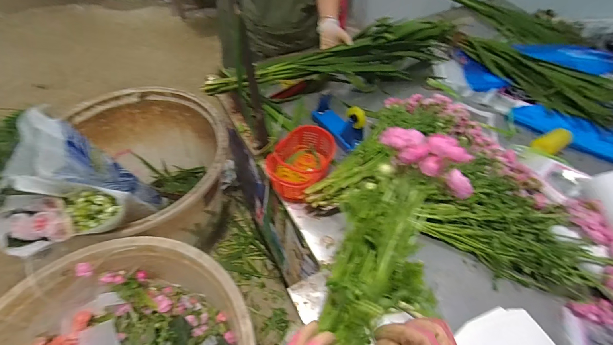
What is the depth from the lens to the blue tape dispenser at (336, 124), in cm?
87.2
